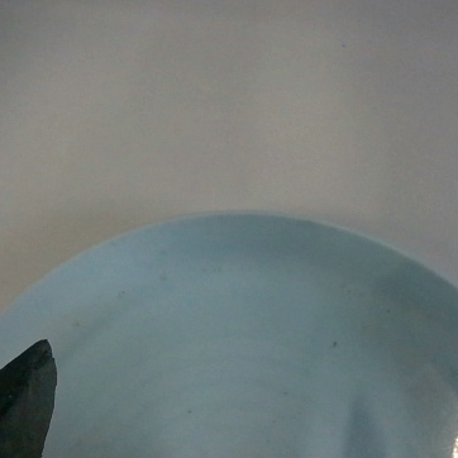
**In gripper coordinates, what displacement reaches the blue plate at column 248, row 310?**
left 0.1cm / down 2.8cm / forward 5.2cm

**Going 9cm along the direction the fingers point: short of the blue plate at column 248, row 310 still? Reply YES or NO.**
NO

